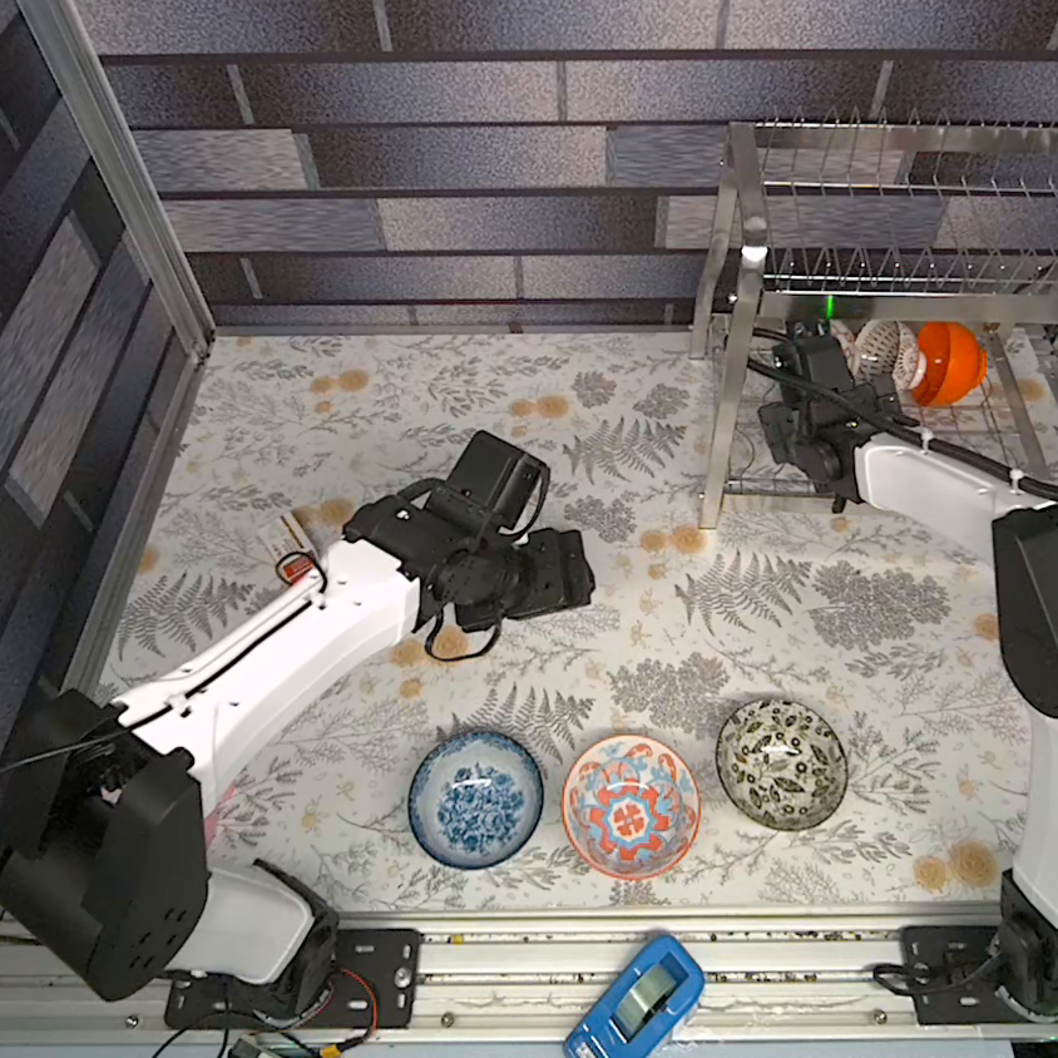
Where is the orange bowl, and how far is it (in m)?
(957, 356), 1.064 m
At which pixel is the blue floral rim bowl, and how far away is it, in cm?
(475, 799), 83.9 cm
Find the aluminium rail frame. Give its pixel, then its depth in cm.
(780, 1012), 74.4 cm
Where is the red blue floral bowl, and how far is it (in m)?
(631, 807), 0.838 m
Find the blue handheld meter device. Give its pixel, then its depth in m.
(647, 999), 0.693 m
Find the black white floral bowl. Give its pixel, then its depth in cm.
(782, 765), 86.1 cm
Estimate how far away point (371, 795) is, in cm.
85.4
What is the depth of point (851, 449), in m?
0.737
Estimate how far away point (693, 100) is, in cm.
102.3
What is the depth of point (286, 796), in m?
0.852
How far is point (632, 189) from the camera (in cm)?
110.4
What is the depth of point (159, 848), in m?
0.414
